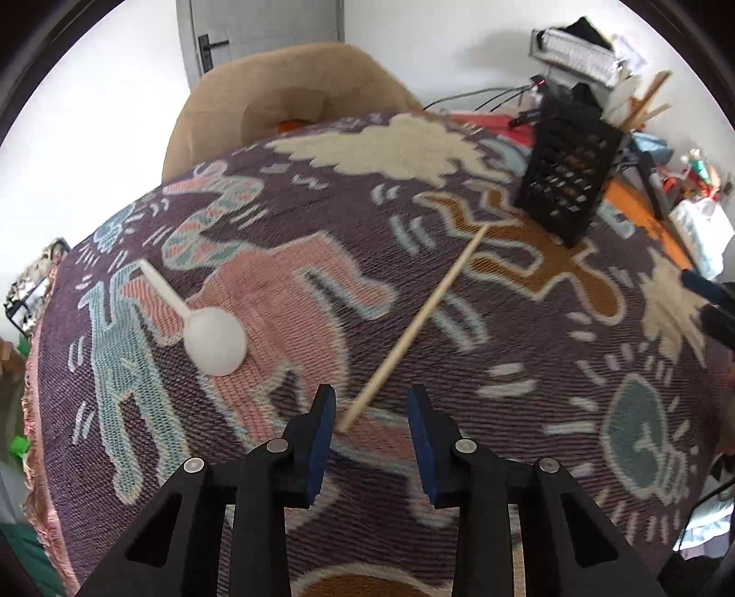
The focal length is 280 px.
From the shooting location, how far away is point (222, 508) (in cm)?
6.2

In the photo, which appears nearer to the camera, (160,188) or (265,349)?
(265,349)

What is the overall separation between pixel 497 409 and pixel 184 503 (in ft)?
0.447

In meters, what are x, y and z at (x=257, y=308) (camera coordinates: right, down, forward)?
(-0.069, -0.007, 0.163)

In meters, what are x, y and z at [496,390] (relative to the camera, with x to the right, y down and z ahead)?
(0.066, 0.037, 0.133)

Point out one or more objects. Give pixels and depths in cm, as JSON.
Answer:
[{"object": "single wooden chopstick", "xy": [416, 324], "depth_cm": 15.7}, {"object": "white plastic spoon", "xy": [202, 329], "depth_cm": 15.1}]

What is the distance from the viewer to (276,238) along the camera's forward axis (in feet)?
0.659

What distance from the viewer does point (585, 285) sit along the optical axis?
0.177 metres

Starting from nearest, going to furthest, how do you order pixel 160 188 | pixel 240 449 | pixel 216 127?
1. pixel 240 449
2. pixel 160 188
3. pixel 216 127

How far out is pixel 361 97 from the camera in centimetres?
45.6

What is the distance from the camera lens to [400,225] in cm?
20.8

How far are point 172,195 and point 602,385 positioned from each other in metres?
0.462

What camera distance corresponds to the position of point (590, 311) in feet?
0.533

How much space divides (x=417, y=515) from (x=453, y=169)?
0.310 meters

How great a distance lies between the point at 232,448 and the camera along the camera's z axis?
116 millimetres

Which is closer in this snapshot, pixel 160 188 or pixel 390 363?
pixel 390 363

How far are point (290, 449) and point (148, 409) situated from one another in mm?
119

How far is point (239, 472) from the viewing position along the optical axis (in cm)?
6.3
